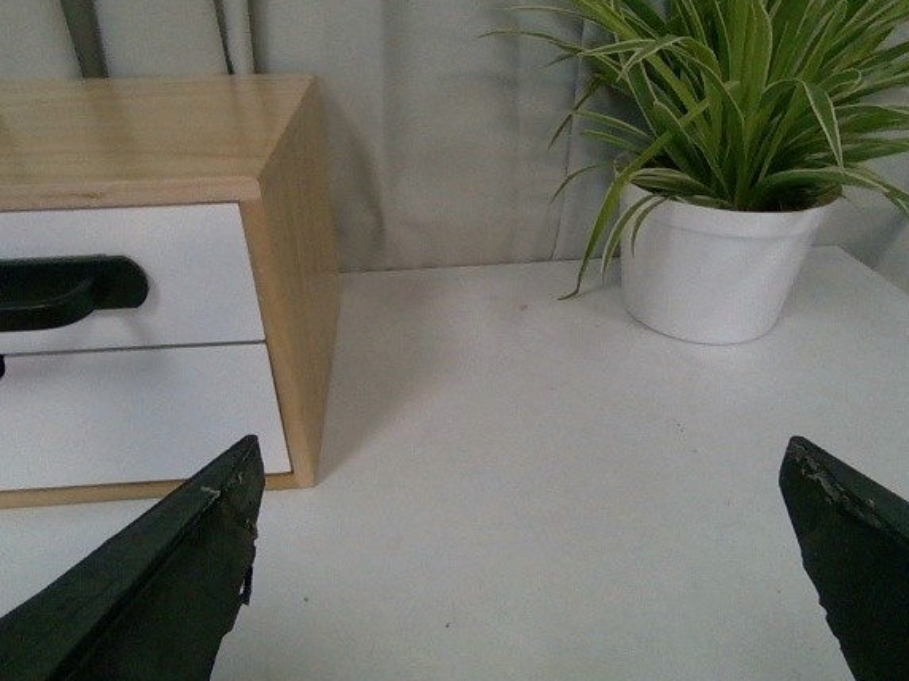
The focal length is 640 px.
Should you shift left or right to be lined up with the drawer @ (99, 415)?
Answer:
left
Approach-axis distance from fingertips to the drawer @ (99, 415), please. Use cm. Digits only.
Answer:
20.6
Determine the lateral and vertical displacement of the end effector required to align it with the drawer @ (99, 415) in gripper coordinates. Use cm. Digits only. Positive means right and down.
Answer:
-21.5, 16.3
